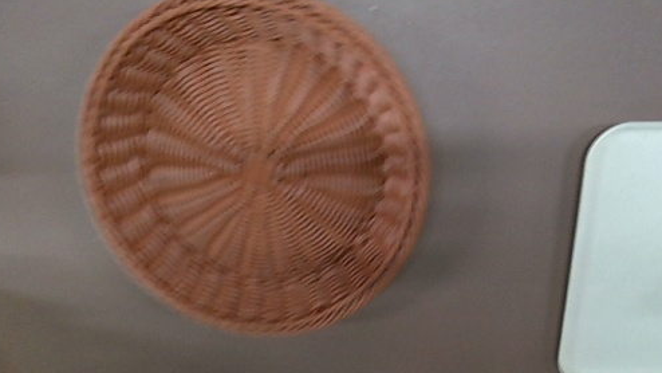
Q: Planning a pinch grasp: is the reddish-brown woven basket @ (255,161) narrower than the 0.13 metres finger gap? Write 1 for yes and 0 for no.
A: 0
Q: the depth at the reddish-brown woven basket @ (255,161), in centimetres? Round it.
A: 47 centimetres
